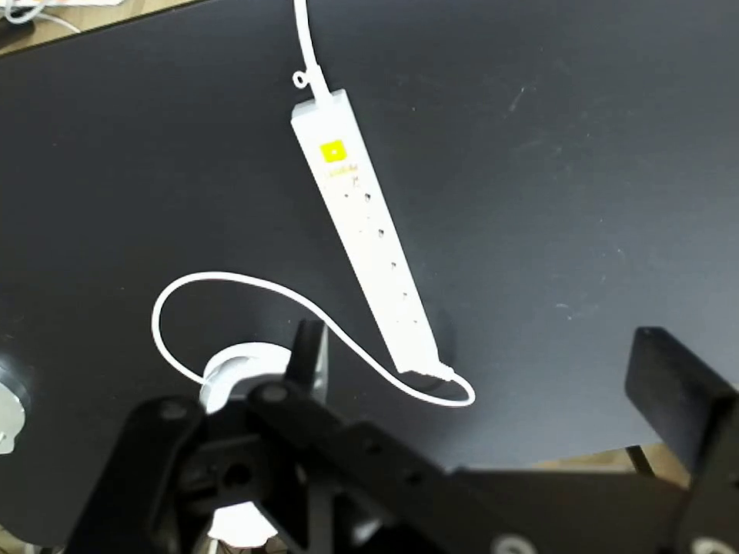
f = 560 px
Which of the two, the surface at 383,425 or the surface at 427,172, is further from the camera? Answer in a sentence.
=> It's the surface at 383,425.
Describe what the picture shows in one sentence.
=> A white power strip with a yellow switch lies on a dark table, with its cord looping towards a round white object and black gripper parts in the foreground.
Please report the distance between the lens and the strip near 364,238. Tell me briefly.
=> Looks like 22.0 inches.
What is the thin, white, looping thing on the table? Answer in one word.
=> Cable
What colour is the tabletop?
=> The tabletop is black.
